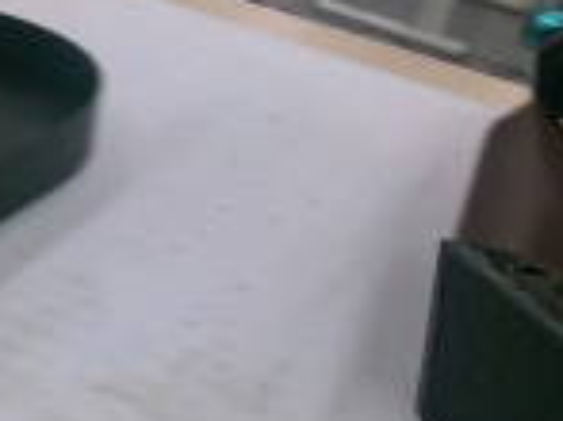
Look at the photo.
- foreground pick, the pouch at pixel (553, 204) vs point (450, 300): point (450, 300)
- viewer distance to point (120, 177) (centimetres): 35.8
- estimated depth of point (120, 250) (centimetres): 31.0
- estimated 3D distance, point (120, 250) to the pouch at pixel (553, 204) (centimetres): 14.6
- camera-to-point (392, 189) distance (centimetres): 40.7
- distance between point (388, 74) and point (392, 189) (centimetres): 15.5
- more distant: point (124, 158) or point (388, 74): point (388, 74)
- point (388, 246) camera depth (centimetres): 36.2
